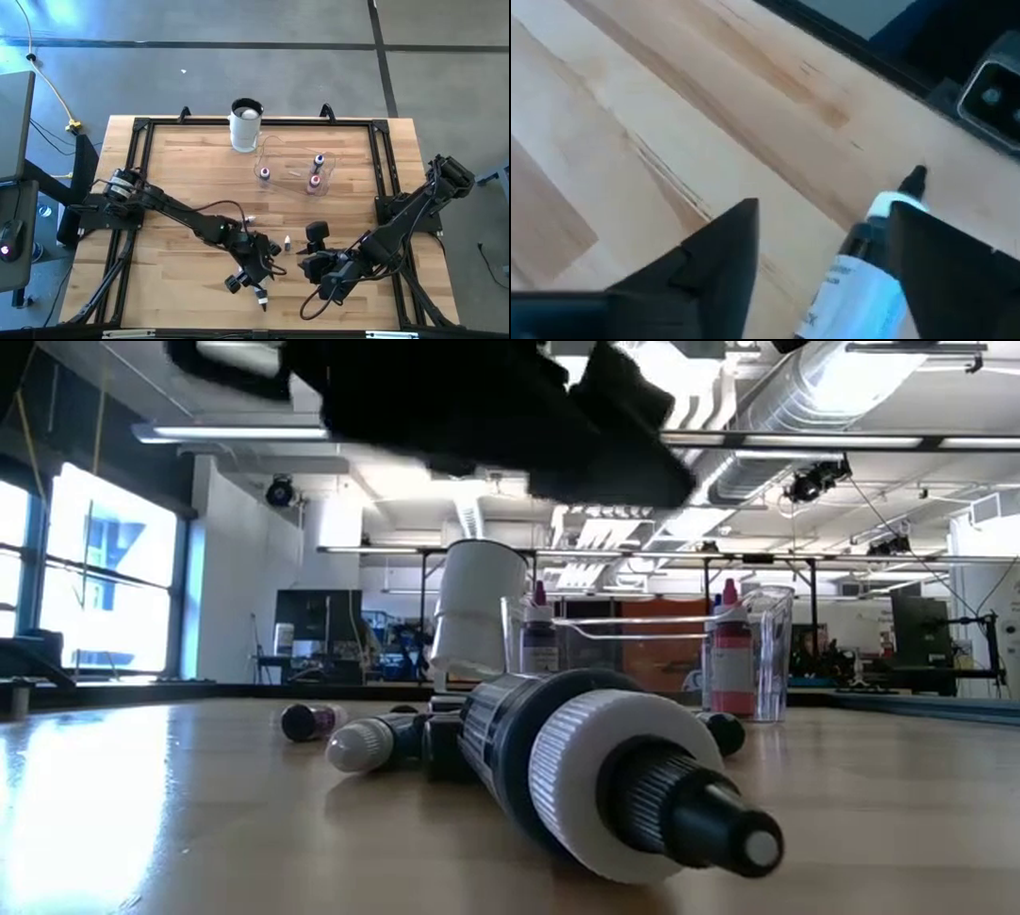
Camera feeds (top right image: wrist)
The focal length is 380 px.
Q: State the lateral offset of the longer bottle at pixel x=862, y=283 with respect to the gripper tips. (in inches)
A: right 0.6 in
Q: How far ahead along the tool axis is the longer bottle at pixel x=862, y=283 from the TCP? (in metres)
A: about 0.024 m
